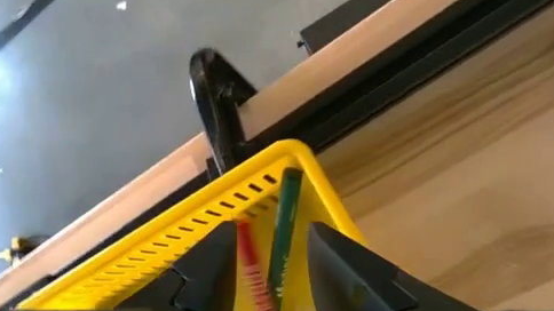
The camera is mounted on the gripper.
The red crayon located at x=259, y=293 is at a depth of 16.5 centimetres.
The camera sees the spot at pixel x=509, y=254 at a depth of 15.7 centimetres.
In camera coordinates, the spot at pixel x=24, y=286 has a depth of 21.6 centimetres.
